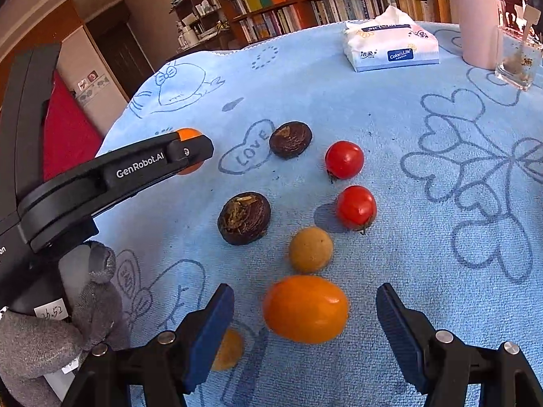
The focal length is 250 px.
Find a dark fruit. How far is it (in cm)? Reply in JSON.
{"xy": [243, 219], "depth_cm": 16.6}
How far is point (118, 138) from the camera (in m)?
0.314
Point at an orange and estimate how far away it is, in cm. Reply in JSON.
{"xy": [304, 308], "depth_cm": 11.0}
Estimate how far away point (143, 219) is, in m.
0.235
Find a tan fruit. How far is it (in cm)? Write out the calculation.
Position in the image: (311, 246)
Endpoints: (290, 260), (331, 239)
Size in pixels = √((331 − 290)² + (260 − 239)²) = 46 px
Physical size ≈ 2.7 cm
Depth = focal length × physical size ÷ size in pixels = 250 × 2.7 ÷ 46 = 14.7 cm
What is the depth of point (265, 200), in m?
0.178
